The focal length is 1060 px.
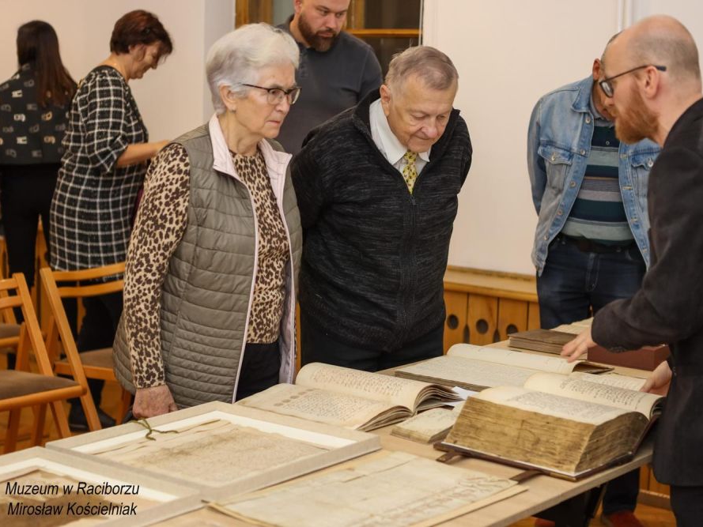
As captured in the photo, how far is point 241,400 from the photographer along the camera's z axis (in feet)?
8.02

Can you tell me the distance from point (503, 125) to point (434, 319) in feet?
6.26

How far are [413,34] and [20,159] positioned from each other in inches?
83.7

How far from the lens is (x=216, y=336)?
2.68 metres

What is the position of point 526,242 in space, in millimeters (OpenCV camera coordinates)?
(802, -98, 4871)

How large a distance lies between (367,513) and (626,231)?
7.19ft

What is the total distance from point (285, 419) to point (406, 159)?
3.55 ft

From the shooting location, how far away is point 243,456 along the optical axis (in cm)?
202

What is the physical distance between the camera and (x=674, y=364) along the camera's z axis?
2127mm

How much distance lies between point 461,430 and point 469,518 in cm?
42

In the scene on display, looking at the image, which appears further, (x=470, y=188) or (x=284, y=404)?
(x=470, y=188)

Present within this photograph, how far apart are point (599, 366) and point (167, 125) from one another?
379cm

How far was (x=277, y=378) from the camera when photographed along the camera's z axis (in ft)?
9.49

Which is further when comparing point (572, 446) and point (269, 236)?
point (269, 236)

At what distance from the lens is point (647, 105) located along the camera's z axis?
6.97 feet

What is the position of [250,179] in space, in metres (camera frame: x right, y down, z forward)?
(-0.26, -0.21, 2.73)

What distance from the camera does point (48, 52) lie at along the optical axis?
536cm

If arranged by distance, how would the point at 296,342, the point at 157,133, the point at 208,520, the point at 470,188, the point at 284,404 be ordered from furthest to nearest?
the point at 157,133 → the point at 470,188 → the point at 296,342 → the point at 284,404 → the point at 208,520

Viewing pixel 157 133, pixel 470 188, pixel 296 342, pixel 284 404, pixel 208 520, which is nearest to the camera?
pixel 208 520

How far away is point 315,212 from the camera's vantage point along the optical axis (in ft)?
10.1

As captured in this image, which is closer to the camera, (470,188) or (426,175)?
(426,175)

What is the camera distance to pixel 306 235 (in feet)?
10.4

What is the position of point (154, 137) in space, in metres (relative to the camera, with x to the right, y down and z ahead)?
(-1.14, -0.73, 6.17)
